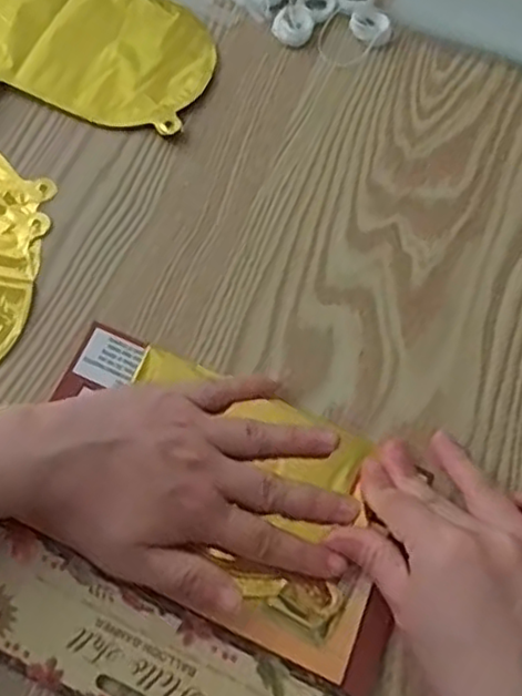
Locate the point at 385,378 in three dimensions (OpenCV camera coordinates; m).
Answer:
(0.065, 0.015, 0.409)

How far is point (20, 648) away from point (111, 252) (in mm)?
207

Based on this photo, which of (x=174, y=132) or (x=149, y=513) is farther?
(x=174, y=132)

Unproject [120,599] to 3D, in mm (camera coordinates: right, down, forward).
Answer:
(-66, 116, 352)

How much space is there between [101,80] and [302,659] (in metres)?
0.35

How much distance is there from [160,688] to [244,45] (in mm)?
376

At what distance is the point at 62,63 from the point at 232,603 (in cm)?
33.4

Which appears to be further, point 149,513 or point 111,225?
point 111,225

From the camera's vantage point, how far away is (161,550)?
0.34 m

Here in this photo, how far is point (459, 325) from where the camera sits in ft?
1.39

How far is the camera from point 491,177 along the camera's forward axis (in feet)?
1.52

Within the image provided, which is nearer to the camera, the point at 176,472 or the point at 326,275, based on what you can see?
the point at 176,472

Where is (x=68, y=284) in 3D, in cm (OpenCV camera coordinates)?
(-10.8, -3.6, 40.6)

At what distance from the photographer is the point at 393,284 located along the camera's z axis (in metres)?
0.43

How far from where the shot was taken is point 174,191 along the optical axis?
1.428 ft

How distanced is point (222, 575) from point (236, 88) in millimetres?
294

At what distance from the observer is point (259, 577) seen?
0.36 m

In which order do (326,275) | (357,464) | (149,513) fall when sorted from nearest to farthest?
(149,513) → (357,464) → (326,275)

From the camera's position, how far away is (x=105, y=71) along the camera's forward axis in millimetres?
455

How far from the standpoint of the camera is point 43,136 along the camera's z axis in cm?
44.0

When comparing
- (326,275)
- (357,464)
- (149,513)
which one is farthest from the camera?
(326,275)

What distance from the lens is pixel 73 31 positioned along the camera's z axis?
0.46 meters

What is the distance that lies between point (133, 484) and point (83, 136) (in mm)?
225
